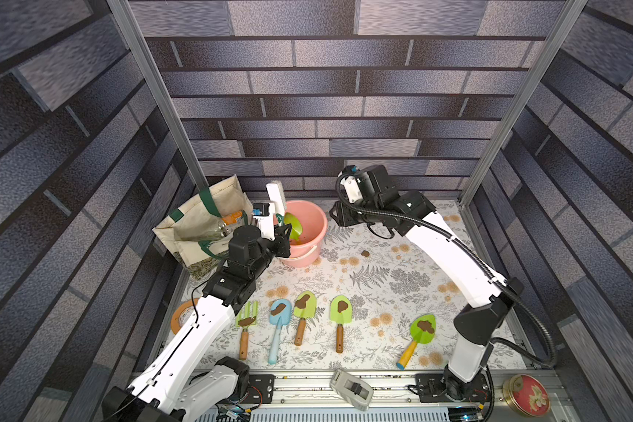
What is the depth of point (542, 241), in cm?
82.3
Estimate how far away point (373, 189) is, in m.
0.557
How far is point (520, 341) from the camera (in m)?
0.861
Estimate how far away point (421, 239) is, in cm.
49.6
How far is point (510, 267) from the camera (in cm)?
96.6
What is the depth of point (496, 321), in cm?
43.5
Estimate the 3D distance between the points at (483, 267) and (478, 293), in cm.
4.7
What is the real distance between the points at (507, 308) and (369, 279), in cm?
56.1
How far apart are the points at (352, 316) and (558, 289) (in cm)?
60.7
